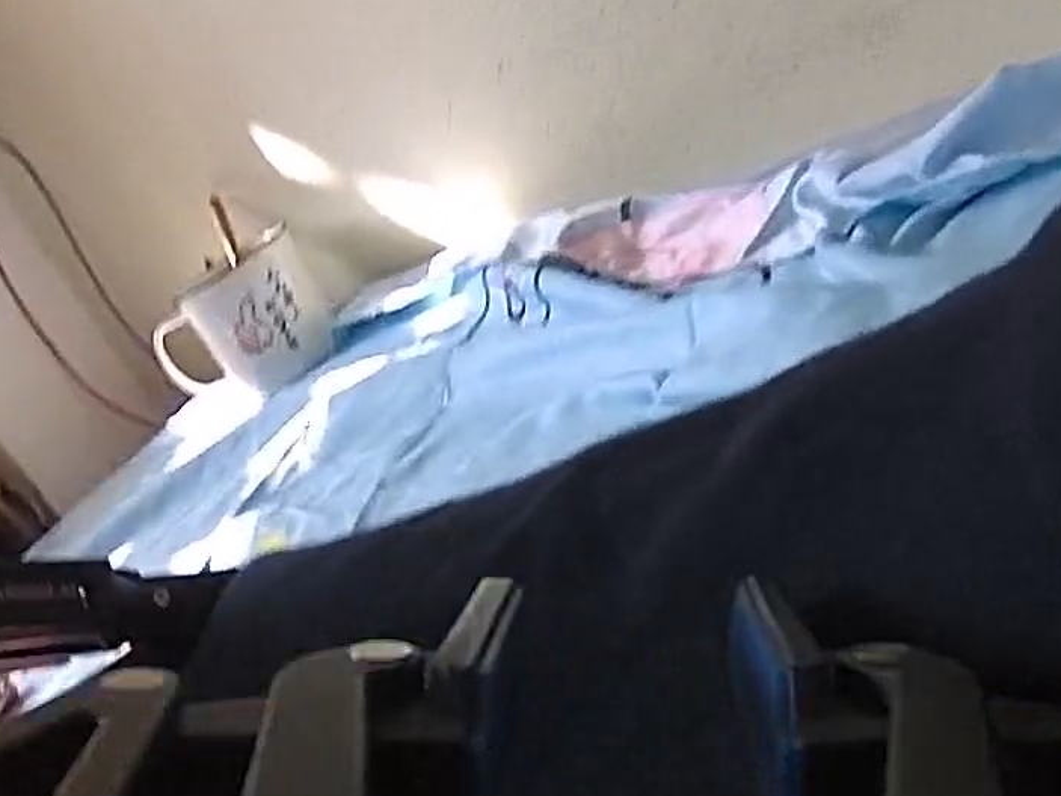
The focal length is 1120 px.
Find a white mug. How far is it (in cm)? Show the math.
Location: (255, 313)
Edges: (209, 277), (280, 384)
Size in the image = √((280 − 209)² + (384 − 277)²) = 128 px
Physical size ≈ 7.6 cm
Distance = focal length × physical size / size in the image = 1120 × 7.6 / 128 = 66.5 cm
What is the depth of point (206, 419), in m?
0.66
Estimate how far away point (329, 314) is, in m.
0.66
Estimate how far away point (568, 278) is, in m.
0.50
